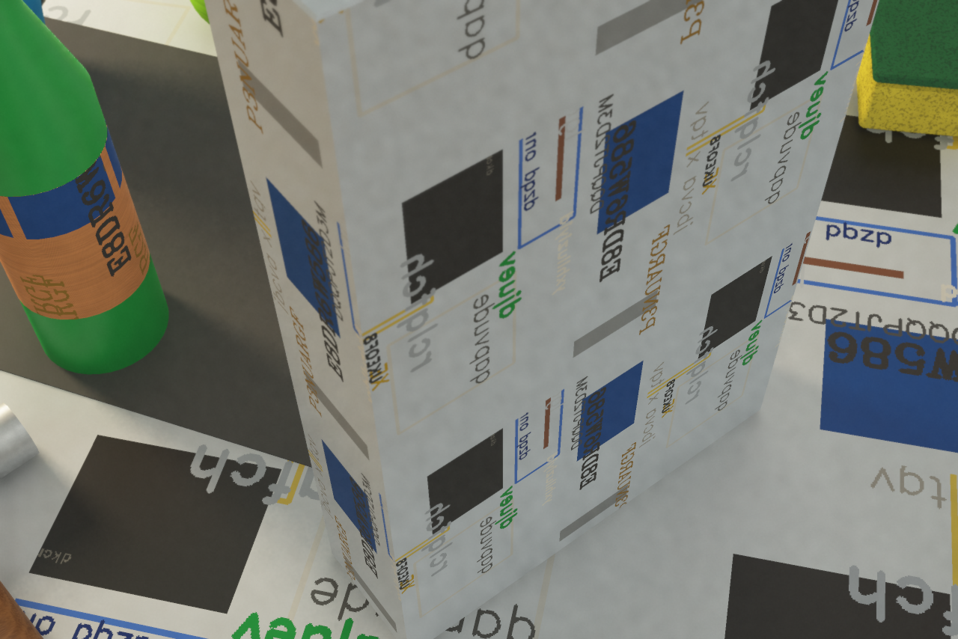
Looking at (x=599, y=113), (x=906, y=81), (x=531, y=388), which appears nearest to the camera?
(x=599, y=113)

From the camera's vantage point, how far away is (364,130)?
26.2 centimetres

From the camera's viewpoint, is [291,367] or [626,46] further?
[291,367]

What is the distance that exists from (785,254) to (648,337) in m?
0.067

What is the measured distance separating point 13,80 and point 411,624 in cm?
24.5

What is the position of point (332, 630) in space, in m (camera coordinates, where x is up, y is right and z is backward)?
(-0.122, -0.057, -0.474)

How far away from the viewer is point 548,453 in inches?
16.84

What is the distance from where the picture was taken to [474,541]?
17.18 inches

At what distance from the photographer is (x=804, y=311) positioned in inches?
22.50

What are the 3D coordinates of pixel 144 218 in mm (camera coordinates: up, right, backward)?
(51, -170, -615)

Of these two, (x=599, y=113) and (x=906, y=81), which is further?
(x=906, y=81)

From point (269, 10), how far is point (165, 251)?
0.368 m

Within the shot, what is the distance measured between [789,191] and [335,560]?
232 mm

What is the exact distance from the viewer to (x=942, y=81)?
0.617 meters

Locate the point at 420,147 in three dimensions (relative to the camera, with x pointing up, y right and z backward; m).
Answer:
(0.039, -0.013, -0.278)

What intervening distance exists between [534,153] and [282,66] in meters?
0.073

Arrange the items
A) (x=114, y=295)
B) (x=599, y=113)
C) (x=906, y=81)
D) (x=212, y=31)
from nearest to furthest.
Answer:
(x=212, y=31) → (x=599, y=113) → (x=114, y=295) → (x=906, y=81)

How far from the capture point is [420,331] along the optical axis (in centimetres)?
32.7

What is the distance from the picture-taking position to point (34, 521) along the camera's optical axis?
50.7 cm

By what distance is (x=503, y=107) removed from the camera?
0.287 meters

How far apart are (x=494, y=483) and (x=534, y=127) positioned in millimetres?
156

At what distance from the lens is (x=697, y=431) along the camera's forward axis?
1.655 ft
